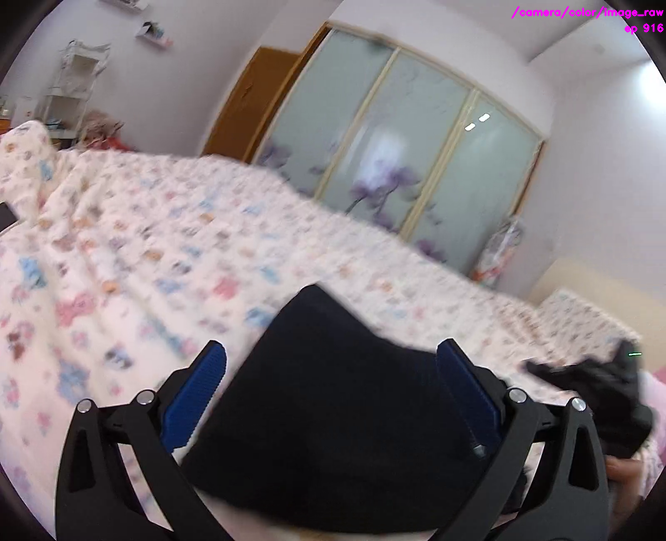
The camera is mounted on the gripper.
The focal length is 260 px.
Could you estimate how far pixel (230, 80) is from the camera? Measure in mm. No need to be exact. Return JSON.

{"estimate_mm": 2439}

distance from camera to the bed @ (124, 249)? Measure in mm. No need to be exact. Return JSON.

{"estimate_mm": 258}

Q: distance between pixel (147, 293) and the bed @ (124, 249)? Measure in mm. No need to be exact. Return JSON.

{"estimate_mm": 115}

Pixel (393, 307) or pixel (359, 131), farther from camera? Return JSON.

{"estimate": "pixel (359, 131)"}

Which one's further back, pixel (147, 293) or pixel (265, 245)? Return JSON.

{"estimate": "pixel (265, 245)"}

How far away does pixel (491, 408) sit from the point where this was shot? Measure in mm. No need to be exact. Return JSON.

{"estimate_mm": 60}

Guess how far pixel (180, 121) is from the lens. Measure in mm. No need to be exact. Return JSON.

{"estimate_mm": 2151}

